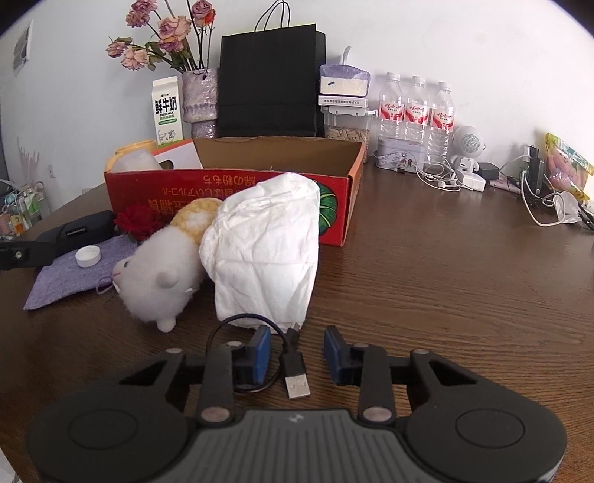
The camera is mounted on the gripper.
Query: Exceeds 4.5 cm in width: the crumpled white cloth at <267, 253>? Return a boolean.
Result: true
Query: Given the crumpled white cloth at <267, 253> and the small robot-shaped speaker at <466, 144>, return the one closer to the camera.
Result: crumpled white cloth
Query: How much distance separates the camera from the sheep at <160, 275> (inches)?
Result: 6.1
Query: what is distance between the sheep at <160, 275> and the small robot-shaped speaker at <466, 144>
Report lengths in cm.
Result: 66.3
